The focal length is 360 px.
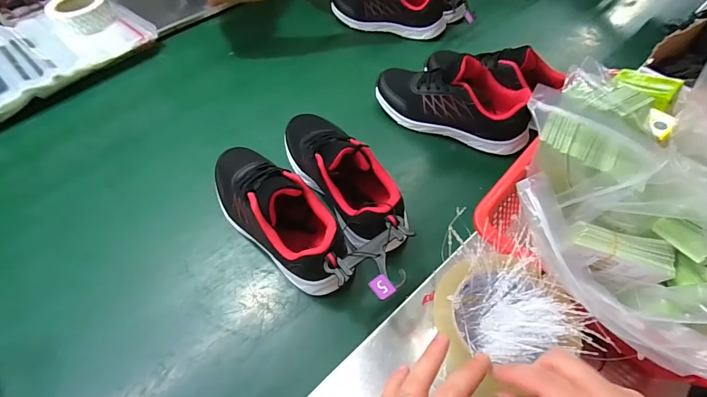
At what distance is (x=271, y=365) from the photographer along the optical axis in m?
0.403

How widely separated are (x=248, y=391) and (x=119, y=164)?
0.410 metres

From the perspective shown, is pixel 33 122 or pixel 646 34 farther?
pixel 646 34

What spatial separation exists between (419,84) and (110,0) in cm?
72.3

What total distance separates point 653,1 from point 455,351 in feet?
3.184

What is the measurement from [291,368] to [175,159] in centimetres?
40.4

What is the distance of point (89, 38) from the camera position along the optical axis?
729 millimetres

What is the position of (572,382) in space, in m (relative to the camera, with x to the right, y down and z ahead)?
(0.130, 0.109, 0.212)

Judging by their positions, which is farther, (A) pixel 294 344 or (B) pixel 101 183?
(B) pixel 101 183

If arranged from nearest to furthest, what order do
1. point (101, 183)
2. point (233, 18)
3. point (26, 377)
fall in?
point (26, 377)
point (101, 183)
point (233, 18)

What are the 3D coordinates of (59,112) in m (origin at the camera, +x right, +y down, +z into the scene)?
(-0.539, -0.157, 0.654)

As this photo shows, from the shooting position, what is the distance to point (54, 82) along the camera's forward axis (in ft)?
2.135

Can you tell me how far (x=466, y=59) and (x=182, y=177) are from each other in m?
0.477

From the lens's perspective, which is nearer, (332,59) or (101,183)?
(101,183)

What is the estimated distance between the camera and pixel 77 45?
71.1 centimetres

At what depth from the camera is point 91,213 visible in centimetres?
50.7

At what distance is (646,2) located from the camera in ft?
2.664

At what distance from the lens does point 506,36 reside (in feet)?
2.554

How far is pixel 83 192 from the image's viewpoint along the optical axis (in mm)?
517

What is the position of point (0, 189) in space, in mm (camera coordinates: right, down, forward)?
(-565, -14, 571)

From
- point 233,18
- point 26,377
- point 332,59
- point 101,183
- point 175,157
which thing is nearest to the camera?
point 26,377

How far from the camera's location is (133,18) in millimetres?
768

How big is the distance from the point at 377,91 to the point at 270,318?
0.395 metres
